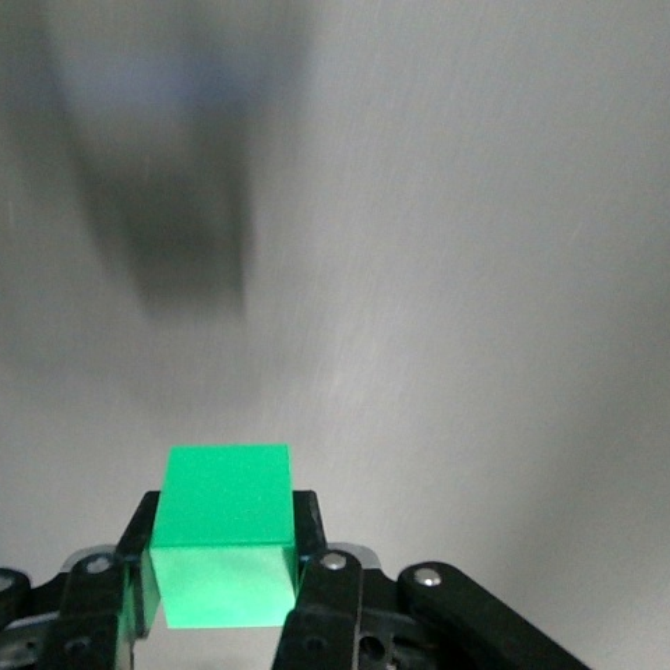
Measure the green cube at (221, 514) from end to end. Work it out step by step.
Physical size ≈ 4.7 cm
Endpoints: (219, 446), (225, 627)
Size in pixels = √((225 − 219)² + (627 − 446)²) = 181 px
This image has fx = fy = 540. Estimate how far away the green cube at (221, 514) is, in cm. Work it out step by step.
Distance = focal length × physical size ÷ size in pixels = 540 × 4.7 ÷ 181 = 14.0 cm
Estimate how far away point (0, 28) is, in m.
0.141
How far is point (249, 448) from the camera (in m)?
0.155
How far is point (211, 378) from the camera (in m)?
0.216
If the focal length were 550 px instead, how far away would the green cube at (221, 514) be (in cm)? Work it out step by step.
Distance = focal length × physical size ÷ size in pixels = 550 × 4.7 ÷ 181 = 14.3 cm
